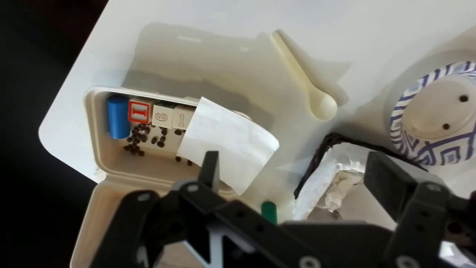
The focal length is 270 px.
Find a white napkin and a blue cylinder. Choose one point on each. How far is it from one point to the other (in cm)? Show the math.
White napkin: at (222, 132), depth ≈ 39.0 cm
Blue cylinder: at (118, 101), depth ≈ 39.7 cm
Gap in the image plane ≈ 15.8 cm
Depth gap = 39.7 - 39.0 = 0.7 cm
Distance = sqrt(gap in the image plane^2 + depth gap^2) = sqrt(15.8^2 + 0.7^2) = 15.8 cm
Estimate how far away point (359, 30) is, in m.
0.345
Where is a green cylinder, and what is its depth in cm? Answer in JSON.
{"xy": [268, 207], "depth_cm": 48.9}
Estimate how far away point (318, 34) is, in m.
0.352
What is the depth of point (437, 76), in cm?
34.0
